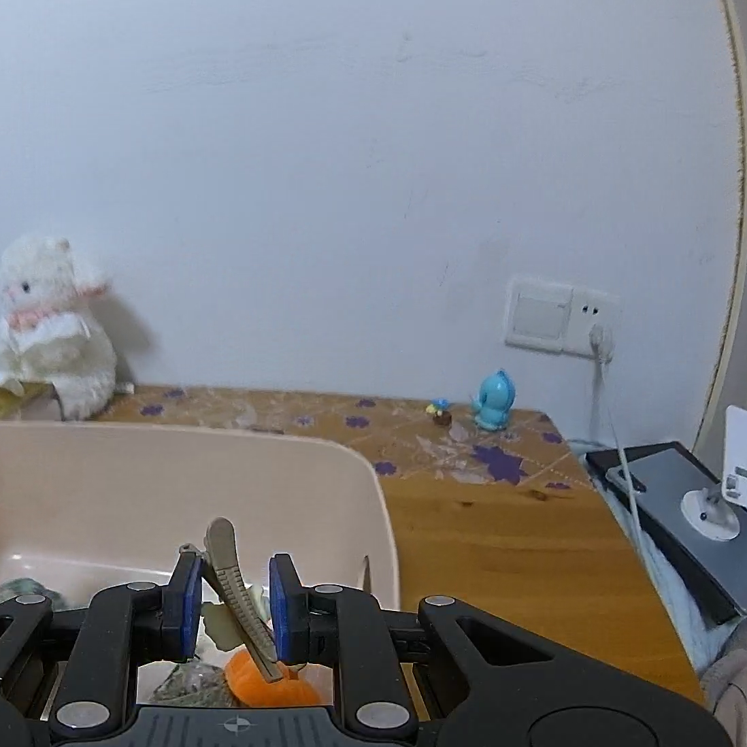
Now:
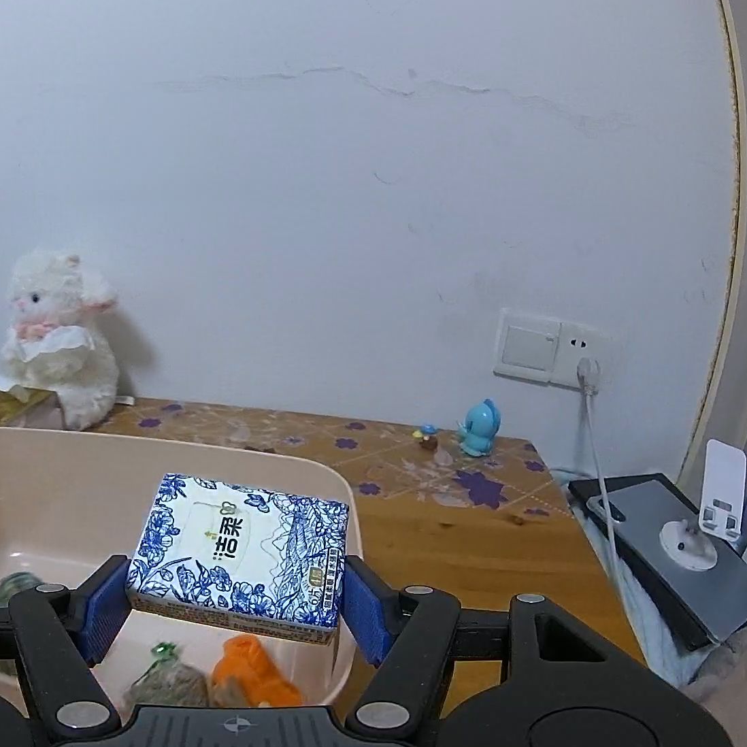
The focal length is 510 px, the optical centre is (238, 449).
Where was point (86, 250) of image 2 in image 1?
[74, 234]
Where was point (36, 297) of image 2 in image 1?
[26, 286]
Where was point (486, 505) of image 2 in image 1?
[506, 480]
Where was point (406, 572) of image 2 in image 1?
[428, 555]
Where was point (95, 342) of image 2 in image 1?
[90, 329]
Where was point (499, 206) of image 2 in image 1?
[503, 171]
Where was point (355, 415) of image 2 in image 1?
[364, 392]
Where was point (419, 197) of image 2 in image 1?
[421, 164]
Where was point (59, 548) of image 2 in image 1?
[63, 547]
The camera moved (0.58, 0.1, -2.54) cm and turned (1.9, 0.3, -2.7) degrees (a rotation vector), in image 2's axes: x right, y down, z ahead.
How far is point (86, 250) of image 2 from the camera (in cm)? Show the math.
In image 1: (74, 234)
Lens distortion: too large to triangulate
Estimated depth ≈ 64.7 cm
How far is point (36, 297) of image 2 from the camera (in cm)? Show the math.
In image 1: (26, 286)
Lens distortion: too large to triangulate
Estimated depth ≈ 57.7 cm
